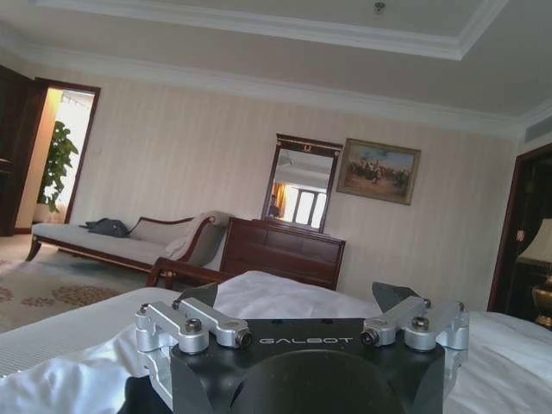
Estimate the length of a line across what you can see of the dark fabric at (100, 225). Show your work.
Physical span ~ 46.9 cm
Edges: (85, 223), (128, 230)
Span in the image = sqrt((128 - 85)**2 + (230 - 223)**2) = 44 px
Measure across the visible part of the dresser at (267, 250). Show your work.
Physical span ~ 109.0 cm
Edges: (225, 244), (340, 261)
Span in the image = sqrt((340 - 225)**2 + (261 - 244)**2) = 116 px
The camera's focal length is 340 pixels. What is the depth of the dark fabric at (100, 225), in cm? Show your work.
Distance from the camera = focal length * physical span / span in the image = 340 * 46.9 / 44 = 362.4 cm
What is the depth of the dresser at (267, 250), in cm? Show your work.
Distance from the camera = focal length * physical span / span in the image = 340 * 109.0 / 116 = 319.5 cm
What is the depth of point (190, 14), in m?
2.862
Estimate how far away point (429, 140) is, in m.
3.472
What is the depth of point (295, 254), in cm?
315.6
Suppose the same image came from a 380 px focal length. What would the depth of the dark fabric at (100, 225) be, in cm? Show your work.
Distance from the camera = focal length * physical span / span in the image = 380 * 46.9 / 44 = 405.0 cm
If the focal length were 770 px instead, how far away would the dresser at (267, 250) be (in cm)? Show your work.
Distance from the camera = focal length * physical span / span in the image = 770 * 109.0 / 116 = 723.5 cm
